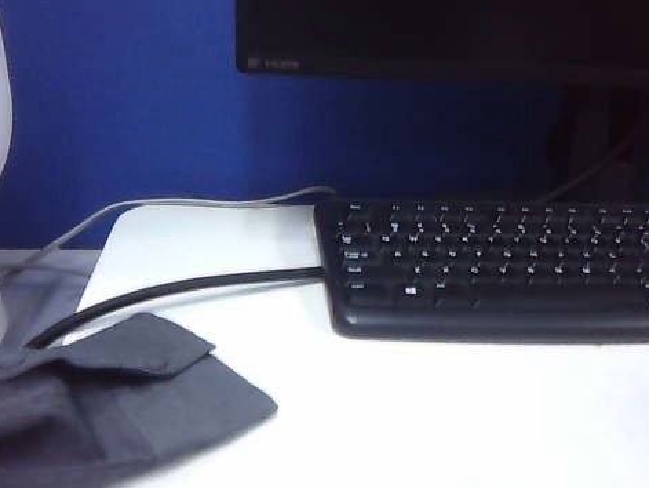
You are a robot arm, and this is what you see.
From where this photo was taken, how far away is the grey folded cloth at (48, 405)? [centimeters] Seen from the camera, the grey folded cloth at (48, 405) lies at a depth of 23.8 cm.
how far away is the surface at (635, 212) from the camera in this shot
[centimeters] The surface at (635, 212) has a depth from the camera of 48.9 cm.
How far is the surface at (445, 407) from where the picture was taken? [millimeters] The camera sees the surface at (445, 407) at a depth of 310 mm.
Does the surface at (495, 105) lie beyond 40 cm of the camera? Yes
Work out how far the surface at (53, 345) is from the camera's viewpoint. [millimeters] The estimated depth of the surface at (53, 345) from the camera is 353 mm.
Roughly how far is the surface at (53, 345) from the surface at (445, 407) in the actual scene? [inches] The surface at (53, 345) and the surface at (445, 407) sit about 8.6 in from each other.
